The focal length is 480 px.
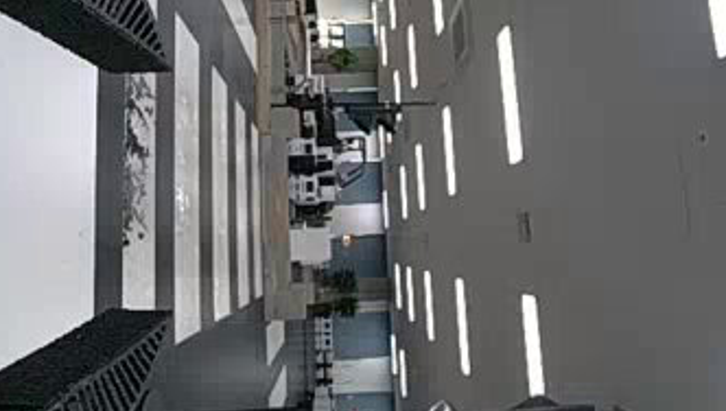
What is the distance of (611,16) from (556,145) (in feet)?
3.32

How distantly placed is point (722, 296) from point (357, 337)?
500.19 inches

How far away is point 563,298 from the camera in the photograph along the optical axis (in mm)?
3590

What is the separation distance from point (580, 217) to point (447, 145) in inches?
142.98

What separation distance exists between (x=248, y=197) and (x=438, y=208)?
3.31 m

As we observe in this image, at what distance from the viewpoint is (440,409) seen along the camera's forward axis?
1.74 metres

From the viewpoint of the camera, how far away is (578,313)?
335.7 centimetres

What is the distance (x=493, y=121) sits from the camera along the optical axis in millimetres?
4932

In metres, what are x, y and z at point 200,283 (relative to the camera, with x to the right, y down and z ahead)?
(-1.240, 0.589, 3.567)

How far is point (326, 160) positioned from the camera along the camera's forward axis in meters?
10.14

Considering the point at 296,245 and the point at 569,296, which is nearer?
the point at 569,296

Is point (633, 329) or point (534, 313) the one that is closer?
point (633, 329)

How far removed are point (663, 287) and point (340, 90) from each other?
11.49m

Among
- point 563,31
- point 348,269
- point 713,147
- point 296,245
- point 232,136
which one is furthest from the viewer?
point 348,269

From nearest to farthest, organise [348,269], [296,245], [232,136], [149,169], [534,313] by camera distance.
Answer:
[149,169]
[534,313]
[232,136]
[296,245]
[348,269]

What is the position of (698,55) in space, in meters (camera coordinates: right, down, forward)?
(1.499, -0.672, 2.160)

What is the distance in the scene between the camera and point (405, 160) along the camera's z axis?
10.59 m

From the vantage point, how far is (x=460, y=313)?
255.39 inches

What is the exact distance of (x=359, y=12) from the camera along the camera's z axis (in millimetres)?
12865

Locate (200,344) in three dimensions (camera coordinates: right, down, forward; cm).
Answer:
(-120.6, 102.5, 347.9)

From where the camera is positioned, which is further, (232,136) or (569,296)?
(232,136)

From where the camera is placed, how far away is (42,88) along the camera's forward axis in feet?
1.66

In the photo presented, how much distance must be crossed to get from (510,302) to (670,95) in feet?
8.99
